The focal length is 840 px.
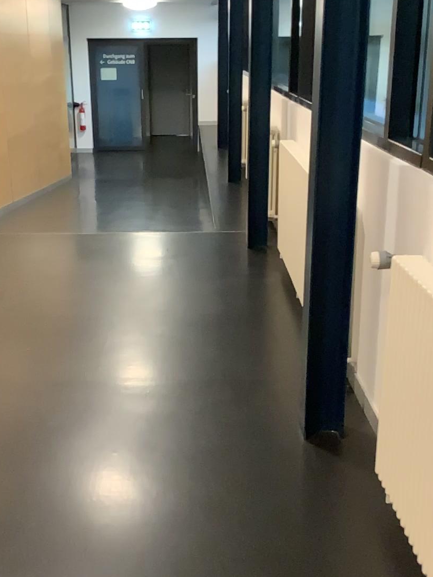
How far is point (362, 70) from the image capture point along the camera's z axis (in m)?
3.15

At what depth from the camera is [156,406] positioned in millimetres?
3487

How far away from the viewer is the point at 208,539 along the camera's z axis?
2538 mm

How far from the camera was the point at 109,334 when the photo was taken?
435cm

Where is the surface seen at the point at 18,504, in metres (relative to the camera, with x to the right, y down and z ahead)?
(-0.66, 0.72, 2.73)

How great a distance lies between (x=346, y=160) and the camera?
2.99 metres

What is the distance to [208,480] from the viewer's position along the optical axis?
2893mm

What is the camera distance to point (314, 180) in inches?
120

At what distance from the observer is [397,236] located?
2980 millimetres

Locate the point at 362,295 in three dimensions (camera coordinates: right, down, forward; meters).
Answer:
(0.55, 0.03, 3.15)

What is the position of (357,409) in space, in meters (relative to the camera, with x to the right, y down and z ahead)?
(0.56, 0.48, 3.31)

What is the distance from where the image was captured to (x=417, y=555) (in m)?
2.30
